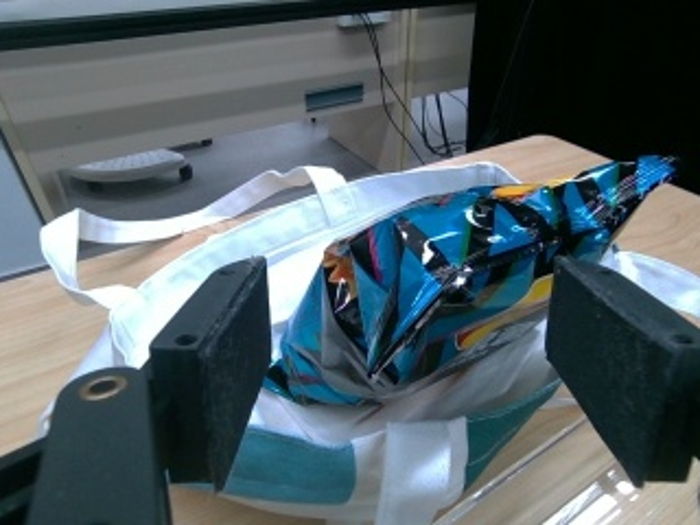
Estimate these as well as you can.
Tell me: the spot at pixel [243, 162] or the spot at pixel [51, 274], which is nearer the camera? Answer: the spot at pixel [51, 274]
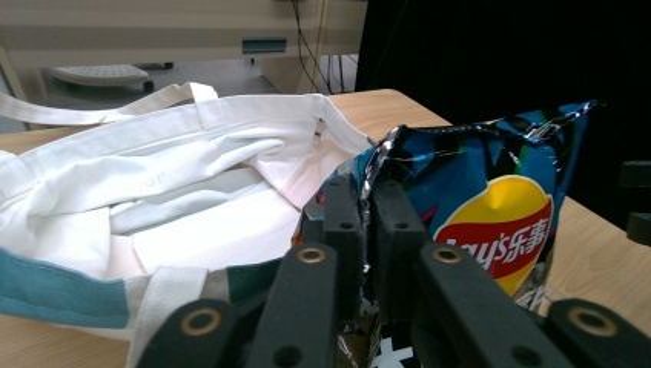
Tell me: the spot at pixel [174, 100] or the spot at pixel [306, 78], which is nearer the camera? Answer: the spot at pixel [174, 100]
